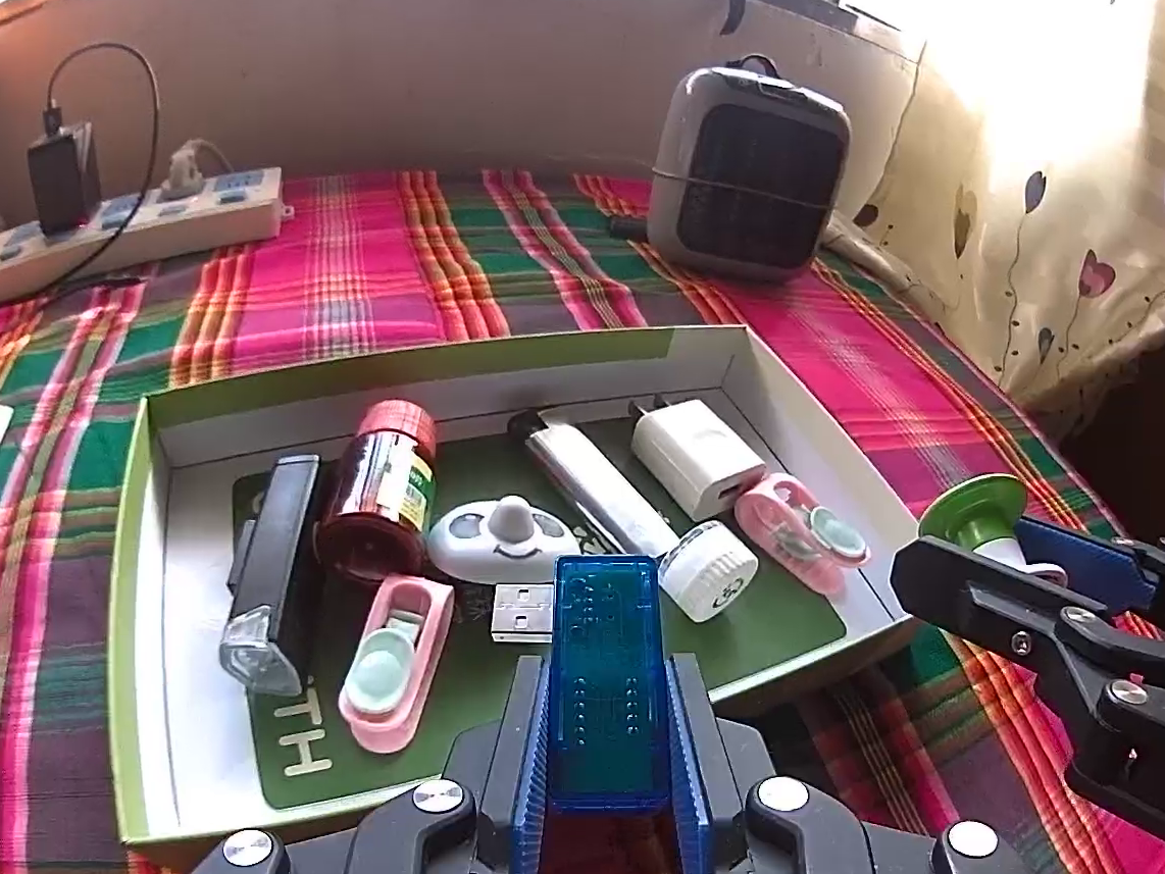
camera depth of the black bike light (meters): 0.14
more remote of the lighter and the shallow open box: lighter
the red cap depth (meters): 0.19
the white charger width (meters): 0.04
